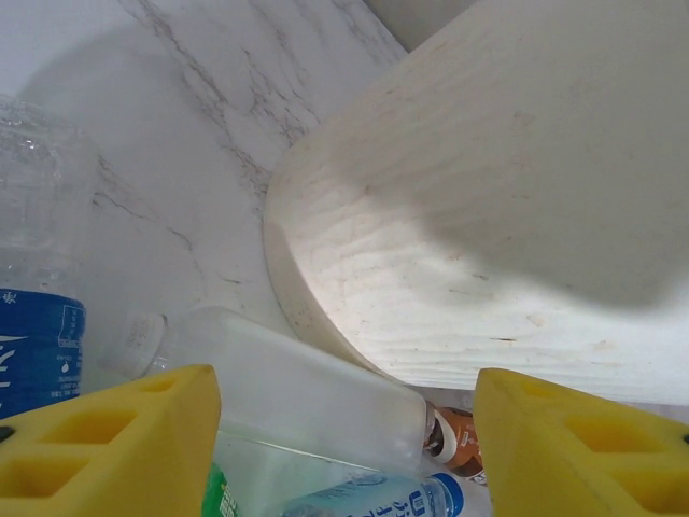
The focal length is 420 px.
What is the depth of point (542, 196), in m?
0.153
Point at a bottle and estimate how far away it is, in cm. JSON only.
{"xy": [285, 374], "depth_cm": 23.7}
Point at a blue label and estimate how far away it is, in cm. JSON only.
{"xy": [41, 325], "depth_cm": 14.4}
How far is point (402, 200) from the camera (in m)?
0.200
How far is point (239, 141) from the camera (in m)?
0.299
